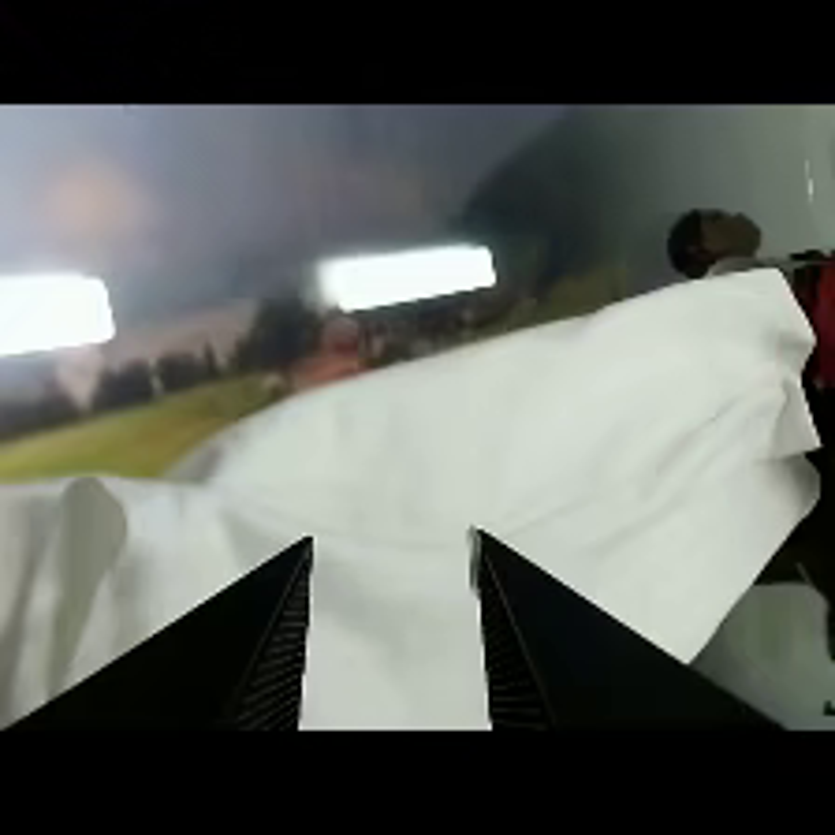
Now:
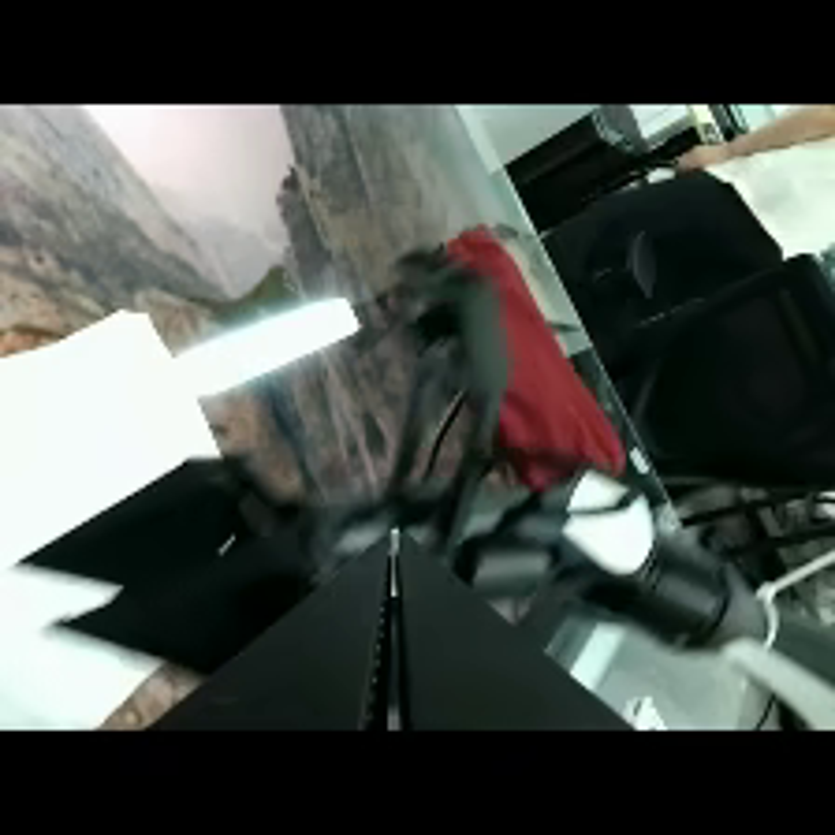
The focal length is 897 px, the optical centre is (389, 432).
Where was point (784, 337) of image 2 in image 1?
out of view
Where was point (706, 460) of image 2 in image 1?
out of view
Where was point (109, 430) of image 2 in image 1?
[586, 447]
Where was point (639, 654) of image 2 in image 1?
out of view
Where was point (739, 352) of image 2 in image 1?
out of view
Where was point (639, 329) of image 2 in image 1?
out of view
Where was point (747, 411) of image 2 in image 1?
out of view
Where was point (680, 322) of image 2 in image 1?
out of view
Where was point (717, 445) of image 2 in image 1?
out of view
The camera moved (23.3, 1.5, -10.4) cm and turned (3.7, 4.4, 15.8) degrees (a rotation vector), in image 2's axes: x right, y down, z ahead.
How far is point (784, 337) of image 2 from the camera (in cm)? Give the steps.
Same point in image 1: out of view, so can't triangulate
Depth by eye: about 159.2 cm
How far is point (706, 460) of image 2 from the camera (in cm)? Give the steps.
Same point in image 1: out of view, so can't triangulate
Depth by eye: about 176.1 cm
